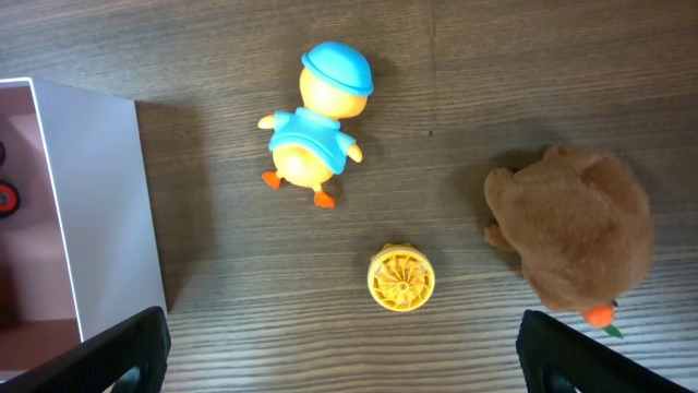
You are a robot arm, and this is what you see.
Tell me how long the blue hat is, end to end. Report lengths in m. Leave out the unit.

0.045

the brown plush toy at [570, 205] how wide
Report lengths in m. Leave out the unit.

0.091

The brown plush toy at [570, 205] or the blue hat, which one's closer?

brown plush toy

0.08 m of clearance, enough for the round yellow ribbed toy at [400, 272]? Return a boolean.

true

